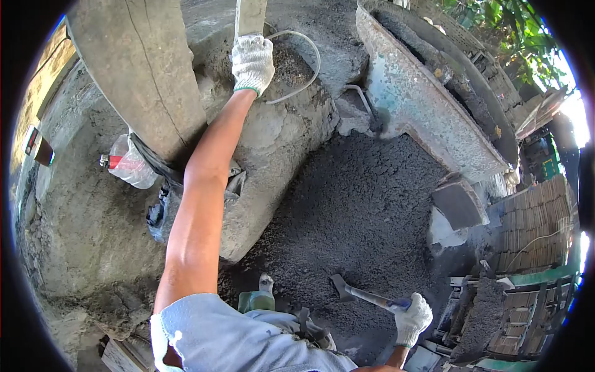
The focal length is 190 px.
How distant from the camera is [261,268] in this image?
1.19 meters

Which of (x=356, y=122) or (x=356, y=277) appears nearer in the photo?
(x=356, y=122)

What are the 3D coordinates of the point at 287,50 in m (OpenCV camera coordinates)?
(-0.060, -0.613, 0.678)

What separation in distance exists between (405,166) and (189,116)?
33.09 inches

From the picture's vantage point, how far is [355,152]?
3.038 ft

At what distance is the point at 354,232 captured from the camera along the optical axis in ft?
3.08

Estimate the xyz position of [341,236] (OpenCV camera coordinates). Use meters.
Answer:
(0.209, 0.250, 0.971)

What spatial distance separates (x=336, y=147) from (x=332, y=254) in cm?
59.7

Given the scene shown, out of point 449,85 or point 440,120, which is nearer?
point 440,120

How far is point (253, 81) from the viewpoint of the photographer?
35.2cm

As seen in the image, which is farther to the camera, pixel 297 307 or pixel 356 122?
pixel 297 307

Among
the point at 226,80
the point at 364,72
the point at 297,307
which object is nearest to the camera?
the point at 226,80

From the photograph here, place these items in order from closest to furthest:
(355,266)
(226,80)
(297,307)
(226,80) → (355,266) → (297,307)

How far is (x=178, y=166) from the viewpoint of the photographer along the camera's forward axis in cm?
29.4

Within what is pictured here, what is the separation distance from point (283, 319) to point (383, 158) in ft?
2.50

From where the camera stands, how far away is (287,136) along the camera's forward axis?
30.55 inches

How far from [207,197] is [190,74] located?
17.2 cm

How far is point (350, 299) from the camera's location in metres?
1.14

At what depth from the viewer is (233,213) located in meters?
0.72

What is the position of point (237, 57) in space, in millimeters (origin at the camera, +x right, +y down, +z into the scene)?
(-140, -288, 328)

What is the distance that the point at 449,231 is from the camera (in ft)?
3.52

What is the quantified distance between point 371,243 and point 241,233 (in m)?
0.66

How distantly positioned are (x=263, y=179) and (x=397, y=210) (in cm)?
63.9
